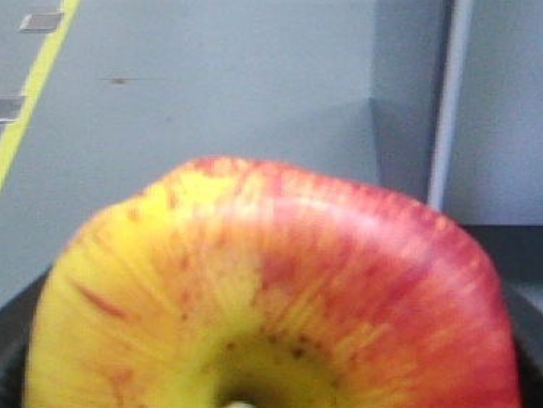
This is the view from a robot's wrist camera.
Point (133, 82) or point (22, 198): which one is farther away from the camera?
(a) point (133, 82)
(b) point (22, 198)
(a)
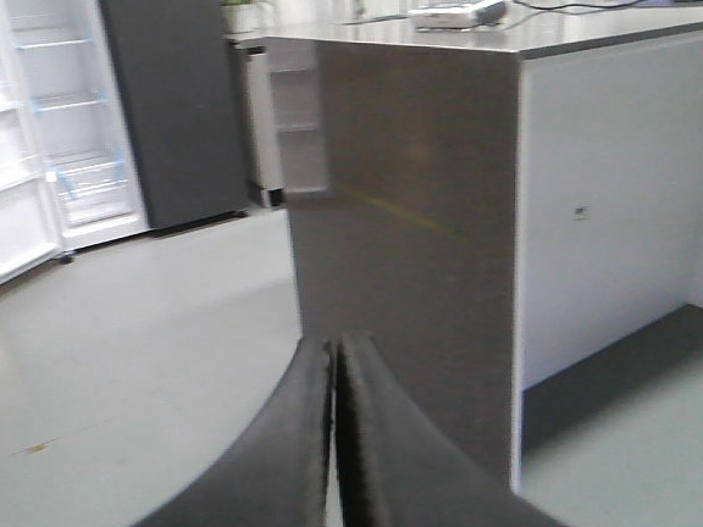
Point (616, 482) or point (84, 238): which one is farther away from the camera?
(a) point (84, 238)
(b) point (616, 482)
(a)
